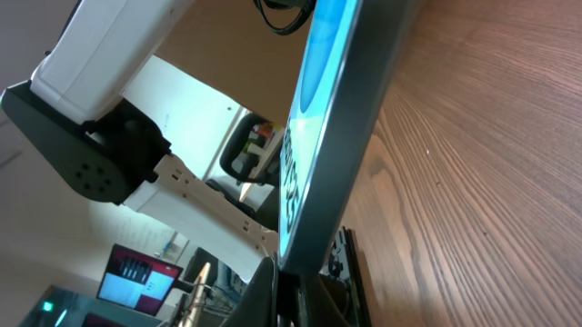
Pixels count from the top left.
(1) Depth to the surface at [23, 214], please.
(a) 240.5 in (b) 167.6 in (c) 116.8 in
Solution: c
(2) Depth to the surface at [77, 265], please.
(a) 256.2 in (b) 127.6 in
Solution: b
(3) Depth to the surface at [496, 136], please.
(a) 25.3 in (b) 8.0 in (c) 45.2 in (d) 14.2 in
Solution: d
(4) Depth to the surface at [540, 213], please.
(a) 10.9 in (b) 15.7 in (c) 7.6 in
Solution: a
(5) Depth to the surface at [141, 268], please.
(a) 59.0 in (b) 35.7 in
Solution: a
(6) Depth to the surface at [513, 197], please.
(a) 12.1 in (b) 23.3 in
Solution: a
